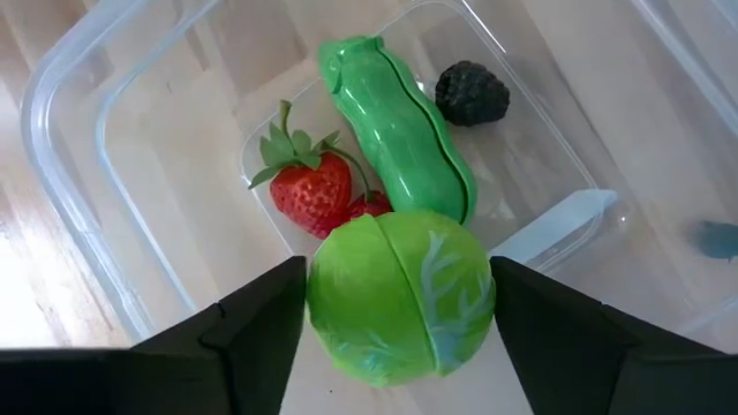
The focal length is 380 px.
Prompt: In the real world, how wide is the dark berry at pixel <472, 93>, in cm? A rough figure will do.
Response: roughly 3 cm

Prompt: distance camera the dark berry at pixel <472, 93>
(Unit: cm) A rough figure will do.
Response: roughly 13 cm

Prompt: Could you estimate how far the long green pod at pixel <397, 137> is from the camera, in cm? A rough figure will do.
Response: roughly 13 cm

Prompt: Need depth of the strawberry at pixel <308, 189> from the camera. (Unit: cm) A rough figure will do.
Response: roughly 14 cm

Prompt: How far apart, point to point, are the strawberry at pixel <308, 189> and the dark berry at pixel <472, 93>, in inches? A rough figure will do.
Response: roughly 3 in

